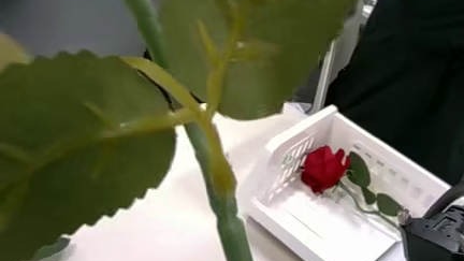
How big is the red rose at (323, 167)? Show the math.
Real size: about 8.9 cm
Opposite edges: (307, 184), (342, 149)
Size in the image = sqrt((342 - 307)^2 + (184 - 149)^2) = 49 px
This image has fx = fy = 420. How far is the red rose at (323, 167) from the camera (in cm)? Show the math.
Depth = focal length * real size / size in the image = 420 * 8.9 / 49 = 76.3 cm
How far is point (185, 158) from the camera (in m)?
0.687
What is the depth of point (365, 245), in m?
0.656
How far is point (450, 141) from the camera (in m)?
0.940
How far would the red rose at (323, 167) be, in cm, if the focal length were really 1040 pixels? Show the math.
Depth = focal length * real size / size in the image = 1040 * 8.9 / 49 = 188.9 cm
